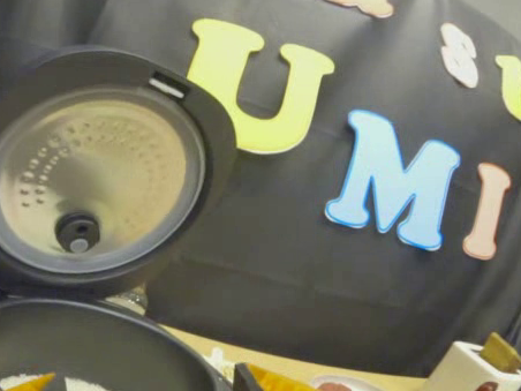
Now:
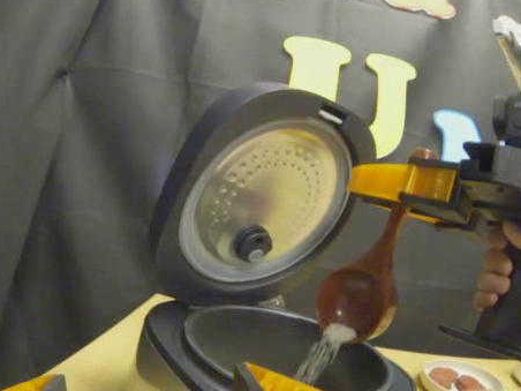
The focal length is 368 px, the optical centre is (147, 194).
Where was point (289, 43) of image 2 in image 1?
[199, 25]
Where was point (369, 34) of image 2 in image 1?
[290, 24]
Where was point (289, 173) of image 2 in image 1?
[120, 153]
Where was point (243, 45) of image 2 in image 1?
[149, 24]
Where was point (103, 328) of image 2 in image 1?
out of view
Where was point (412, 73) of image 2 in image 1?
[330, 68]
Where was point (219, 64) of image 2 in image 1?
[119, 39]
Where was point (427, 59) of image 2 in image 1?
[350, 56]
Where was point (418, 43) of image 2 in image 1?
[344, 39]
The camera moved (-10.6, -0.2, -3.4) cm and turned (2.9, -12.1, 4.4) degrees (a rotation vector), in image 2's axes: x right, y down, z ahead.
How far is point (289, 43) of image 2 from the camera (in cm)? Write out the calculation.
Same point in image 1: (199, 25)
Lens distortion: too large to triangulate
Depth ≈ 84.8 cm
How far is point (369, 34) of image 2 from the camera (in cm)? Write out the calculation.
Same point in image 1: (290, 24)
Lens distortion: too large to triangulate
Depth ≈ 79.9 cm
